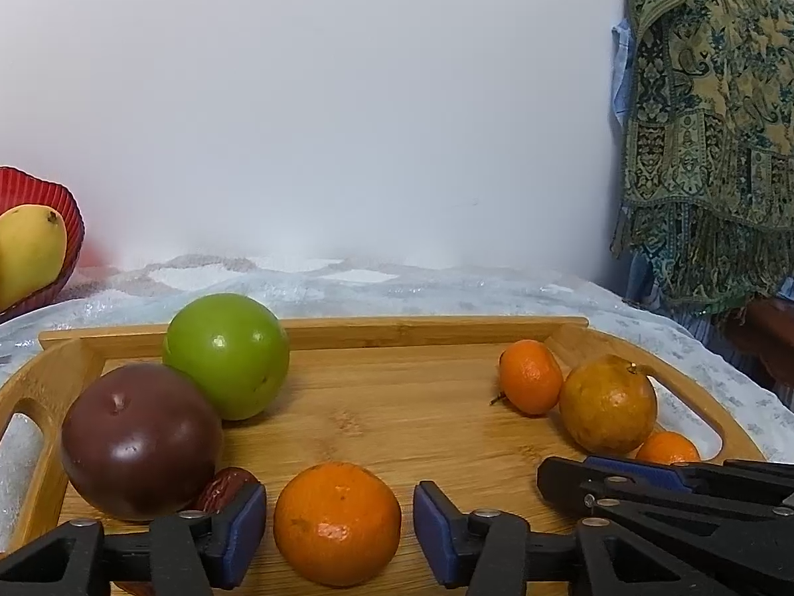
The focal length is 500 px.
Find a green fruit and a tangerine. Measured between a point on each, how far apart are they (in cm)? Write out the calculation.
Green fruit: at (229, 343), depth ~ 20.8 cm
Tangerine: at (336, 523), depth ~ 14.7 cm
Gap across the image ~ 7.4 cm
Depth gap = 20.8 - 14.7 = 6.1 cm
Straight-line distance = sqrt(gap across the image**2 + depth gap**2) = sqrt(7.4**2 + 6.1**2) = 9.6 cm
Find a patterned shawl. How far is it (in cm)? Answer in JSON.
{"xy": [727, 106], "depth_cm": 47.6}
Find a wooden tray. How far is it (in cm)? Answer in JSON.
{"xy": [395, 397], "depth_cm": 26.6}
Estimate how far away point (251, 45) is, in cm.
45.2
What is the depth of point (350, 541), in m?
0.147
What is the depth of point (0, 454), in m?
0.187
